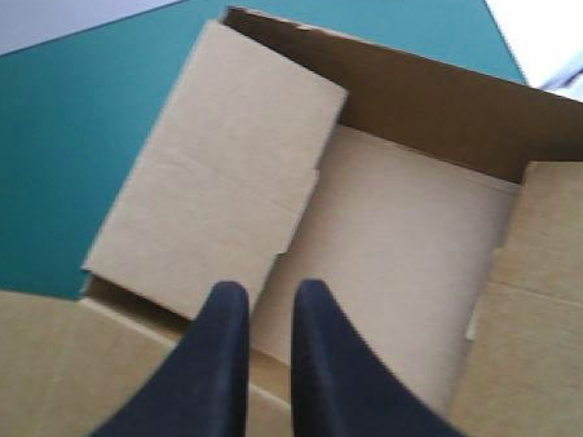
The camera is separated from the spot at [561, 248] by 36cm.
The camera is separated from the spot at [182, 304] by 33cm.
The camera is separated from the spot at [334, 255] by 45cm.
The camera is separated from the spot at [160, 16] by 55cm.
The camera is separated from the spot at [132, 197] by 34cm.
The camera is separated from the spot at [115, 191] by 50cm.
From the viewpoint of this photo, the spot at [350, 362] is 9cm away.
